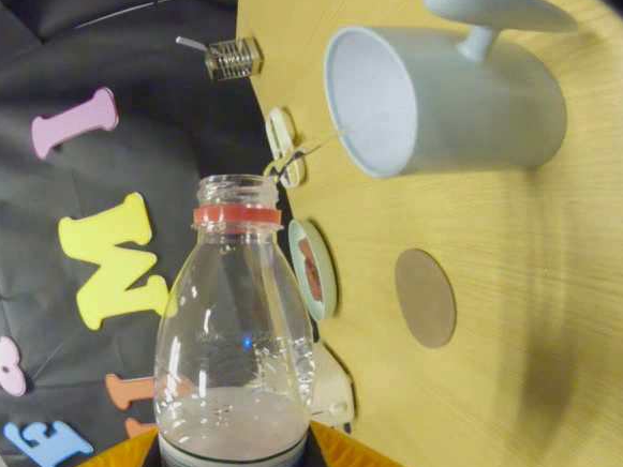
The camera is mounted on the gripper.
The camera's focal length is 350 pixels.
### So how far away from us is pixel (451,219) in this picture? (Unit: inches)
10.0 in

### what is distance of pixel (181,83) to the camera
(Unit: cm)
84.5 cm

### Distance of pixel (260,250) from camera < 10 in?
Yep

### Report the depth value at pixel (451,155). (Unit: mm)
123 mm

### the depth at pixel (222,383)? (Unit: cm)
8.9 cm

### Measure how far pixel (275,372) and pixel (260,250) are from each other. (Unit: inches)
1.7 in

